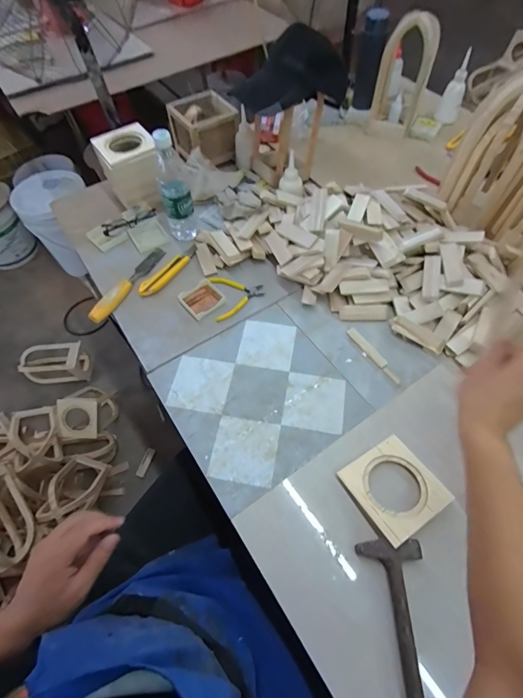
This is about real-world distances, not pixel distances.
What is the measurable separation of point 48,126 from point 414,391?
2.65 m

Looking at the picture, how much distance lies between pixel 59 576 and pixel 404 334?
2.132 feet

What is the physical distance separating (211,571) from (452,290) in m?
0.67

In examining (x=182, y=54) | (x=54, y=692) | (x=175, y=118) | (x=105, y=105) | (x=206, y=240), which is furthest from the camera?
(x=182, y=54)

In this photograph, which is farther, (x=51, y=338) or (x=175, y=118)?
(x=51, y=338)

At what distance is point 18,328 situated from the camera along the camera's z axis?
1.51 meters

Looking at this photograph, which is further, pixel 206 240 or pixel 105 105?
pixel 105 105

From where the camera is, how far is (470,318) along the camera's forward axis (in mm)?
663

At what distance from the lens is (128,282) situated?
753 millimetres

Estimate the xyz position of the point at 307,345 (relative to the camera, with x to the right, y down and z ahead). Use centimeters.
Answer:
(9.3, -0.6, 69.1)

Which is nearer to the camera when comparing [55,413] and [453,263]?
[453,263]

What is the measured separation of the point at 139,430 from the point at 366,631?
1.06m

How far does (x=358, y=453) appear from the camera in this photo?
565 millimetres

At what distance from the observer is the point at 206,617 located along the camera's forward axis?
47.5cm

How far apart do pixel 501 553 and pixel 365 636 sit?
0.22 meters

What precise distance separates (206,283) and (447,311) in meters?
0.49

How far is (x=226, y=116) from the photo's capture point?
893 millimetres

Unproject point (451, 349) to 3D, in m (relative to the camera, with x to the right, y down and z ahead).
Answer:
(0.361, 0.001, 0.649)

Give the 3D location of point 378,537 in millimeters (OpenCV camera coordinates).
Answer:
(165, 266, 482)

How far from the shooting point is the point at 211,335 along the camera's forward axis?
2.285 ft

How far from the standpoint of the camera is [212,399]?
62.3cm

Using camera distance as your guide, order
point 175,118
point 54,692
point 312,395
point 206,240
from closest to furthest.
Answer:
1. point 54,692
2. point 312,395
3. point 206,240
4. point 175,118

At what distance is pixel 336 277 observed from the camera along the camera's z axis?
0.71m
